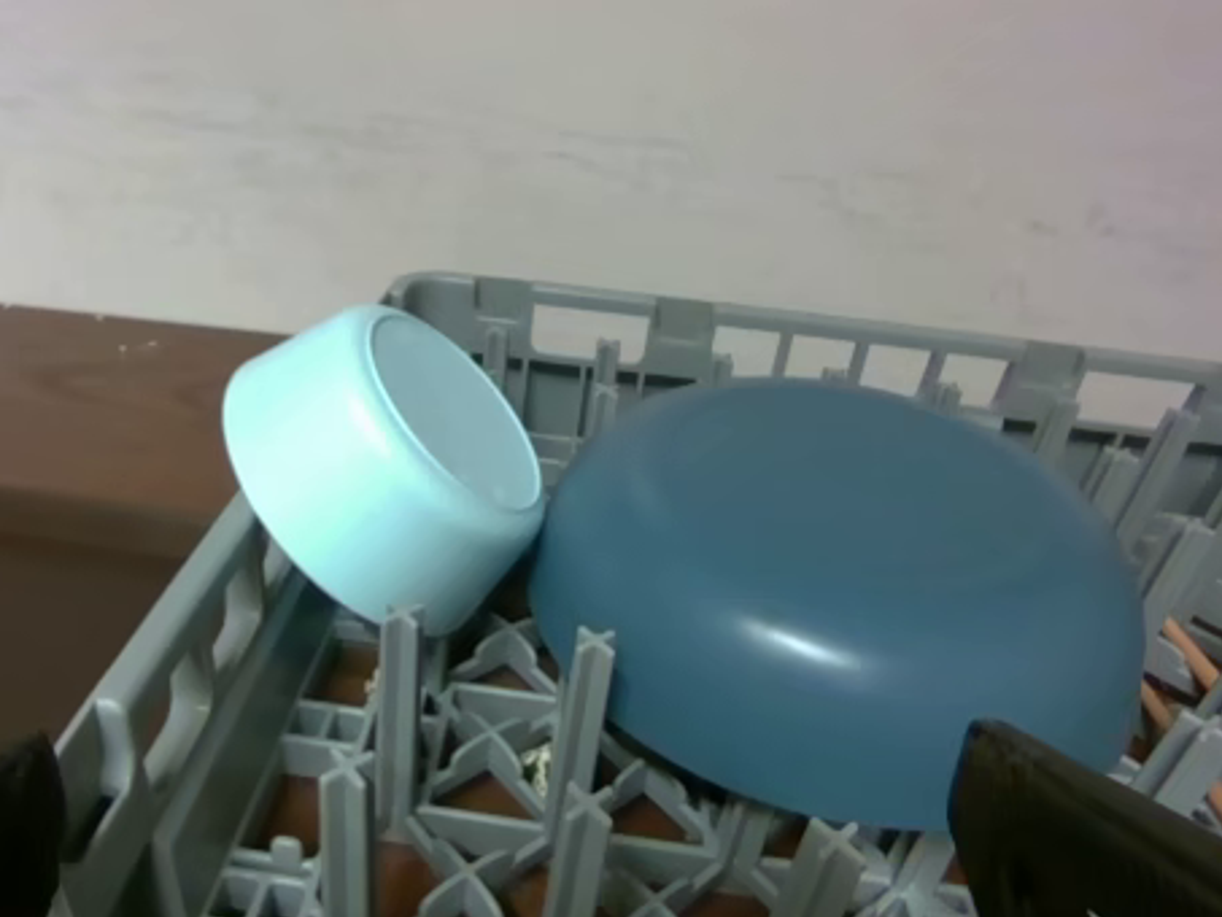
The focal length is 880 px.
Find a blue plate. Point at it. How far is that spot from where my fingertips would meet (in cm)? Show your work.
Where the fingertips would meet: at (505, 802), depth ≈ 9.5 cm
Blue plate: at (853, 578), depth ≈ 24.2 cm
Forward = object depth - fingertip depth = 24.2 - 9.5 = 14.7 cm
Right of the fingertips ≈ 9.6 cm
Down from the fingertips ≈ -0.8 cm
Straight-line distance = sqrt(forward^2 + right^2 + down^2) = sqrt(14.7^2 + 9.6^2 + (-0.8)^2) = 17.6 cm
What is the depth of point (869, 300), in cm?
57.8
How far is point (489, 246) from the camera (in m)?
0.585
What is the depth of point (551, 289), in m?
0.454
